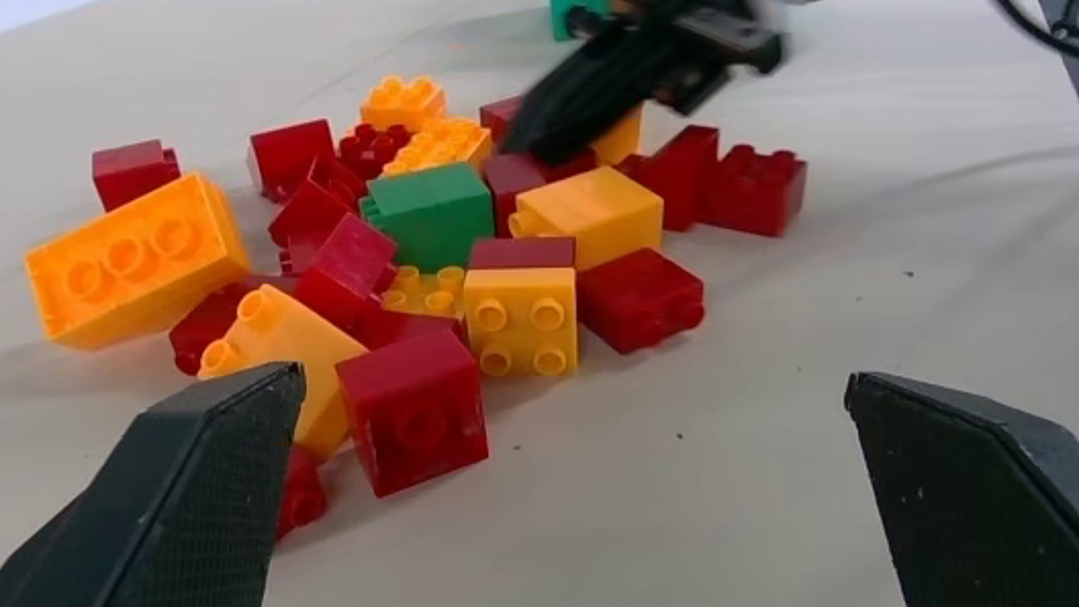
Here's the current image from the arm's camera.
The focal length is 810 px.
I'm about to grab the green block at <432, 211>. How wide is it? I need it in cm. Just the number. 3.6
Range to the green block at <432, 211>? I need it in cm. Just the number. 26.0
